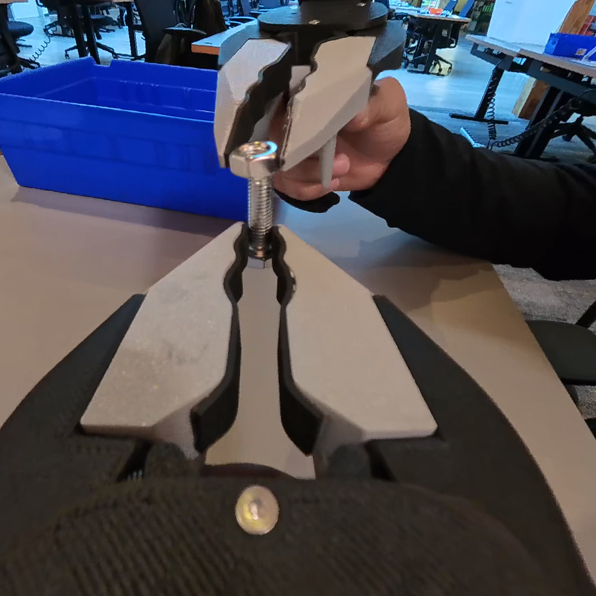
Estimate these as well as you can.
(1) farther from camera: the spot at pixel <464, 101> or the spot at pixel <301, 439>?
Solution: the spot at pixel <464, 101>
(2) Give me the depth of the spot at pixel <224, 102>. A rough figure will do.
Solution: approx. 14 cm
(3) What's the range from the camera to the spot at pixel <50, 403>? A rough figure will do.
Solution: approx. 7 cm
(4) quick q: the spot at pixel <555, 235> under 10 cm from the cam? Yes or no?
Solution: no
(5) How long would a straight line from the spot at pixel <555, 235> to the spot at pixel <301, 439> be? A rough figure will do.
Solution: approx. 34 cm
(6) Depth-wise, how much farther is the spot at pixel <586, 83> than the spot at pixel <428, 327>? A rough figure will do.
Solution: approx. 161 cm
(7) How much is the distance from the spot at pixel <464, 101> to the spot at pixel <586, 83>? A rough figure will do.
Solution: approx. 251 cm
(8) how far between the spot at pixel <428, 327> and the spot at pixel <224, 102>
A rough figure will do.
Solution: approx. 22 cm
